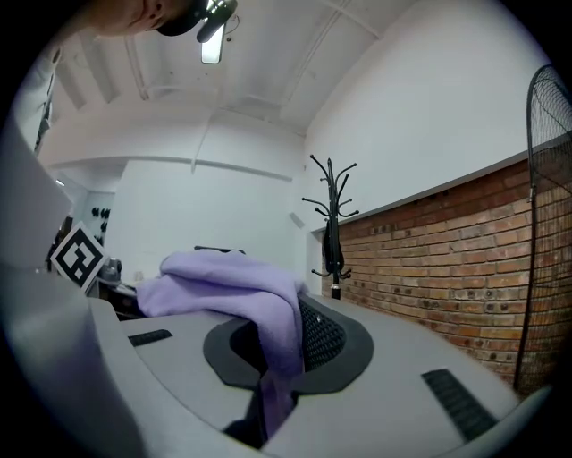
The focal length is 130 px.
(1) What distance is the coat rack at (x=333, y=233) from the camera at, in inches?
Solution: Roughly 27.8 inches from the viewpoint.
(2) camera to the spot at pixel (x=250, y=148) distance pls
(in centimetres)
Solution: Looks like 160.3 centimetres.
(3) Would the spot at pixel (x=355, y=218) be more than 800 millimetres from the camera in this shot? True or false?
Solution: True.
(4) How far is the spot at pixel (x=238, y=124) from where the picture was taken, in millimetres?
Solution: Somewhere near 1604 millimetres.
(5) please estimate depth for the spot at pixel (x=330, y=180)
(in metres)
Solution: About 0.768 metres from the camera.
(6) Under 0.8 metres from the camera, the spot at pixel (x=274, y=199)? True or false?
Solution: False.
